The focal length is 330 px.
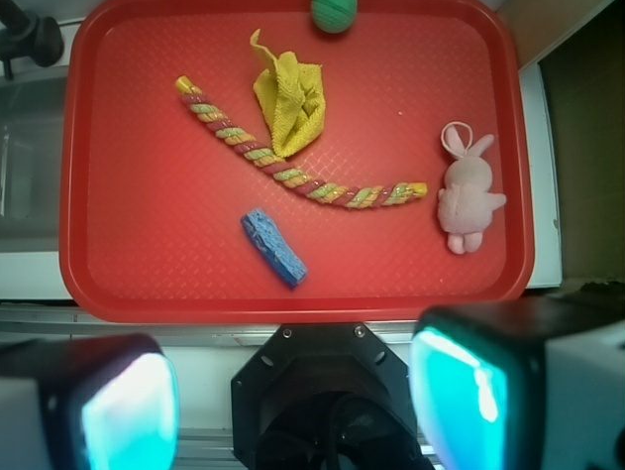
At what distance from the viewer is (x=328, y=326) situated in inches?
10.17

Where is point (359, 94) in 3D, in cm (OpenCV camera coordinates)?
(4.2, -12.6, 29.4)

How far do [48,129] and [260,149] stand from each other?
0.202 meters

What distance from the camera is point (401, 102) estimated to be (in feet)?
0.973

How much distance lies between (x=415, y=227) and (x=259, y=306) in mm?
151

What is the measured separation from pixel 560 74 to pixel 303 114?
24.9cm

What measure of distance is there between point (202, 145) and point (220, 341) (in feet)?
0.559

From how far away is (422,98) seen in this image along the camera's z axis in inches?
11.74

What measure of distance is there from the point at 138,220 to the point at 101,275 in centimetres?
5.7

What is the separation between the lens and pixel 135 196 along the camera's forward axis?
274mm

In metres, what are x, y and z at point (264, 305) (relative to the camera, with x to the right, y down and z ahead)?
(-0.039, 0.059, 0.269)

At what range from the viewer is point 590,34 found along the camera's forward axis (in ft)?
0.829

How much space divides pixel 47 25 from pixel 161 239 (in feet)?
0.761

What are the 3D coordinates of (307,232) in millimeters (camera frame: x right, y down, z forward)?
(-4, -2, 282)

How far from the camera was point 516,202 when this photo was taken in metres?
0.289

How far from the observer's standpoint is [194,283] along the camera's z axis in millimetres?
273

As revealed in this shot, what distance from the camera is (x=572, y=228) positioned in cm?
29.2

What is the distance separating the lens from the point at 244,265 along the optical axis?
27.7cm

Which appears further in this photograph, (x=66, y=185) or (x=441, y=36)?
(x=441, y=36)
